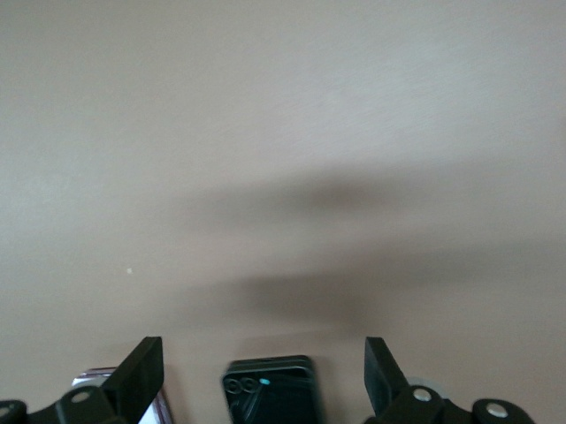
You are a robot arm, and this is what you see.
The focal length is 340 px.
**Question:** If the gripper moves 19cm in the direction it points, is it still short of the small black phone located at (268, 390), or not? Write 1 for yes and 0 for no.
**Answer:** 0

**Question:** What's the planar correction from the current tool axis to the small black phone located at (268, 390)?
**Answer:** left 0.3cm, down 7.7cm

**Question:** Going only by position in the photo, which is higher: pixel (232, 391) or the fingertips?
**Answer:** the fingertips

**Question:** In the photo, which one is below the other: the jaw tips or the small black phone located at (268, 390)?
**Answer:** the small black phone located at (268, 390)

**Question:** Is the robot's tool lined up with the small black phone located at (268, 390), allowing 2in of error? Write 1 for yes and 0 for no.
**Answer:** 0

